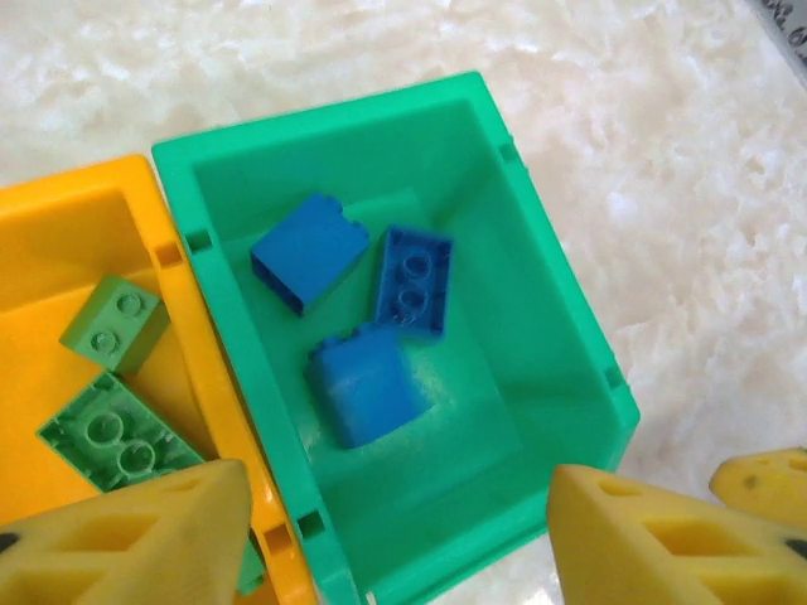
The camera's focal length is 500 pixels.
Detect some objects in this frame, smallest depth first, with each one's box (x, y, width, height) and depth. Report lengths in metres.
- yellow plastic object: [0, 156, 315, 448], 0.158 m
- green toy brick: [59, 275, 110, 98], 0.183 m
- green toy brick: [38, 372, 226, 223], 0.185 m
- yellow plastic object: [710, 449, 97, 83], 0.186 m
- blue toy brick: [309, 324, 117, 123], 0.194 m
- blue toy brick: [251, 194, 118, 121], 0.201 m
- green plastic bin: [153, 73, 486, 531], 0.218 m
- blue toy brick: [376, 227, 77, 111], 0.220 m

